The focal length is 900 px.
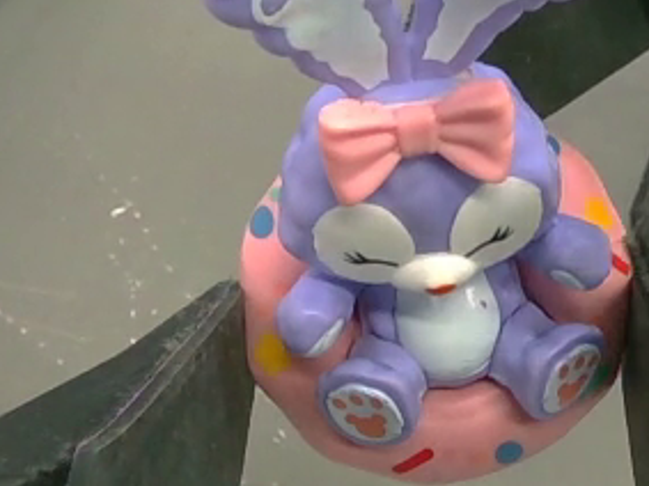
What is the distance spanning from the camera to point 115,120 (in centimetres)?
56.1

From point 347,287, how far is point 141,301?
39.1cm

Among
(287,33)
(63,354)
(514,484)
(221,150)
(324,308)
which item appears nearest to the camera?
(287,33)

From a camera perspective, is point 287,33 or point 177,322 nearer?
point 287,33

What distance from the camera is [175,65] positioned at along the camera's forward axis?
579 millimetres

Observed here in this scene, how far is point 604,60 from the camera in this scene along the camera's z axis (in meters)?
0.167

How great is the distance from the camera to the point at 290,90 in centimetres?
56.3

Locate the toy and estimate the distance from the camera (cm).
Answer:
[425,239], 10.8 cm

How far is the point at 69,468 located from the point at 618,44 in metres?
0.131

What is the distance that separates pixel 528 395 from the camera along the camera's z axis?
0.408ft

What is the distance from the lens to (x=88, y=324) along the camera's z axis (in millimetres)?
497

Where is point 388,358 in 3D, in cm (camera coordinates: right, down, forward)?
(0.9, 1.6, 12.6)

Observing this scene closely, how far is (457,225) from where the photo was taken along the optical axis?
0.350 ft

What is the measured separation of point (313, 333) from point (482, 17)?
0.163 ft

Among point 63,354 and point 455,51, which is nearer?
point 455,51

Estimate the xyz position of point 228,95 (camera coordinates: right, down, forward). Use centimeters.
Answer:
(-5.9, -9.2, 56.5)

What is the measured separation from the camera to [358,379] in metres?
0.124

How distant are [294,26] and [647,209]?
0.039m
